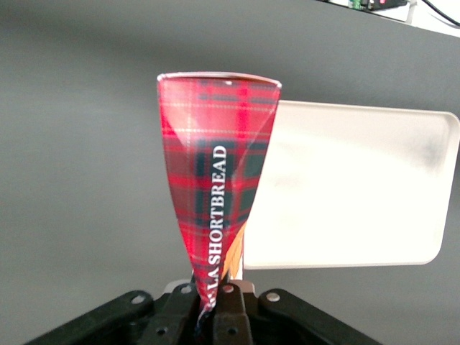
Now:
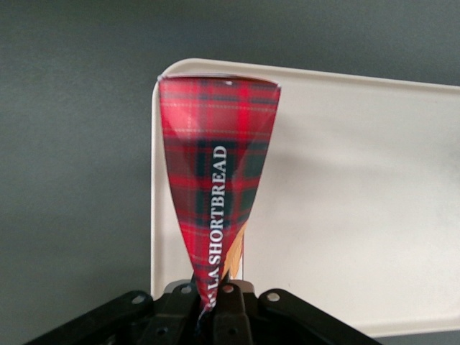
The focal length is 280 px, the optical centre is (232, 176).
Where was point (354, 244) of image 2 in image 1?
[349, 206]
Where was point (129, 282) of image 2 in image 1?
hidden
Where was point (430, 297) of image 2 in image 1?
[401, 244]
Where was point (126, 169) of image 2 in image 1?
hidden
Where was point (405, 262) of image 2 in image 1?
[383, 219]
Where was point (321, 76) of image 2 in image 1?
[327, 106]
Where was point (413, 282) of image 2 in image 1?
[389, 233]
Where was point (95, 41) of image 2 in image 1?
hidden
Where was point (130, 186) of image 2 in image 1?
hidden
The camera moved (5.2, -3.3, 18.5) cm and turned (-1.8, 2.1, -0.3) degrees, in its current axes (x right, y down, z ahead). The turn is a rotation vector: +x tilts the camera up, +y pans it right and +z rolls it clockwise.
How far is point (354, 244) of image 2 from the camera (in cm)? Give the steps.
Match in image 1: (349, 206)
Lens distortion: small
Corrected for the turn = (349, 206) rotated by (1.8, -2.1, 0.3) degrees = (337, 197)
Disparity in y = 197 - 244 = -47 px
Pixels from centre = 197 - 176 = 21 px
Depth = (focal length * move down - pixels from centre * move ahead) / disparity = (280 * (-3.3) - 21 * 18.5) / (-47) = (-924 - 388.5) / (-47) = -1312.5 / (-47) = 27.9 cm
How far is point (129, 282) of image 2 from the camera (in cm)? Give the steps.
Match in image 1: hidden, so can't triangulate
Estimated depth ≈ 24.4 cm
